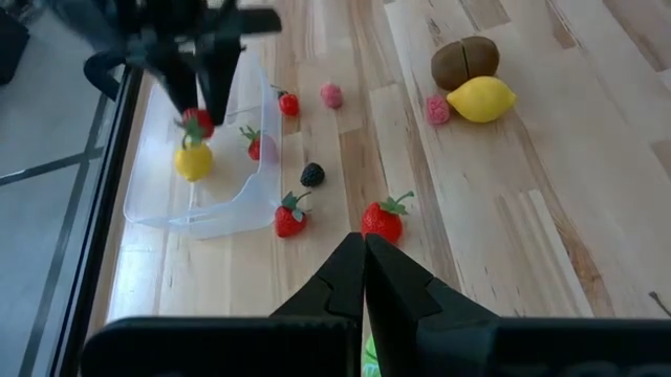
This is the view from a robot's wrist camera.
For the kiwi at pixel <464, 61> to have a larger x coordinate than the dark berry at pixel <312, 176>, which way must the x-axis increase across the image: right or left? right
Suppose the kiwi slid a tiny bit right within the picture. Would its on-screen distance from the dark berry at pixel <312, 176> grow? yes
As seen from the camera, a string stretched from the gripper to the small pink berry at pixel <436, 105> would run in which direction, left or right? right
